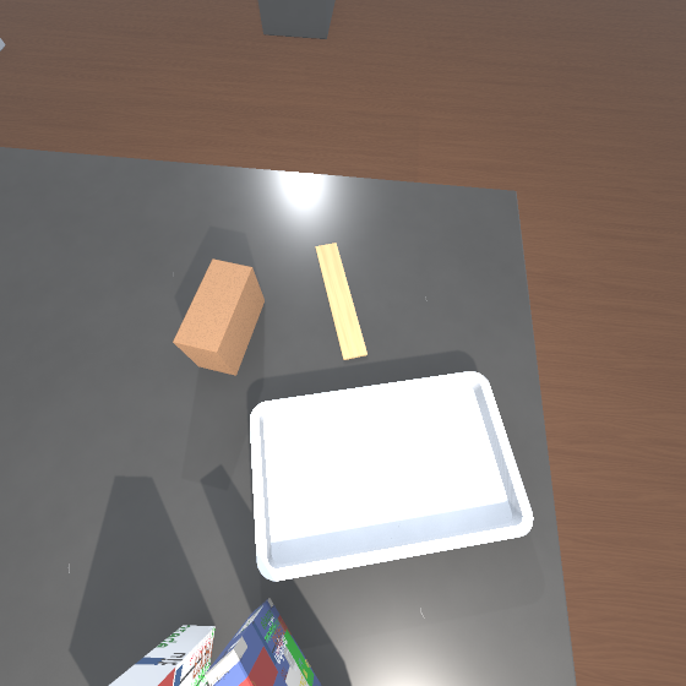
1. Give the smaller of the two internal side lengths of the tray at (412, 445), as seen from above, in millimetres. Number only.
112
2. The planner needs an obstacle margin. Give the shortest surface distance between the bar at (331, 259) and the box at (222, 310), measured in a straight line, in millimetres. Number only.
63
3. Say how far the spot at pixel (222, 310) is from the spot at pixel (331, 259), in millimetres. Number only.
139
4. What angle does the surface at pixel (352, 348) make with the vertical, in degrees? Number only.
90
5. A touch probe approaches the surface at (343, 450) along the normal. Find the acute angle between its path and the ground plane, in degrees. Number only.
90
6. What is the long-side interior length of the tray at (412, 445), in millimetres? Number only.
187
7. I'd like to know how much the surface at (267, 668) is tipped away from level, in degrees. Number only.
90
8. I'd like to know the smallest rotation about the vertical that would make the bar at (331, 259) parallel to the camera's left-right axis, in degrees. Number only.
77
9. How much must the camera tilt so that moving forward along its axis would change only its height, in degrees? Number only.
24
